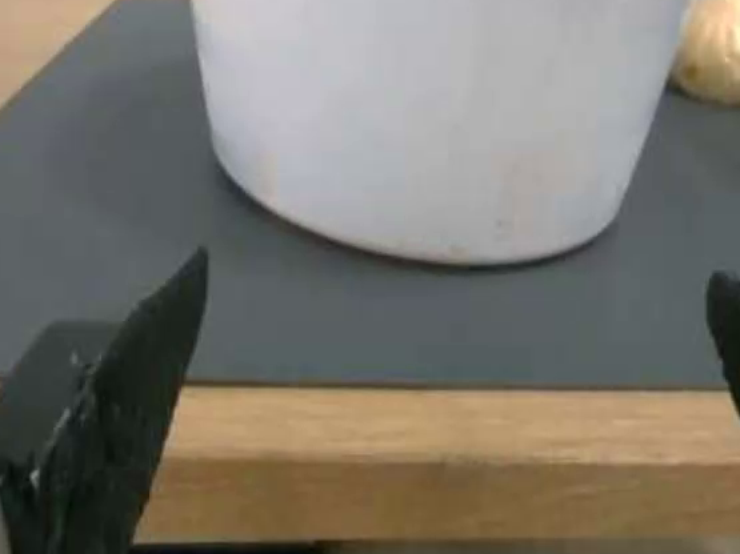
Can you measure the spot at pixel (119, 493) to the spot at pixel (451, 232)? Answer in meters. around 0.141 m
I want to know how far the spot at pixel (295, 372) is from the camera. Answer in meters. around 0.182 m
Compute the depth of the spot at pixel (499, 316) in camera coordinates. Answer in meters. around 0.210 m
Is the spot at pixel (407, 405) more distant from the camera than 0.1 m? yes
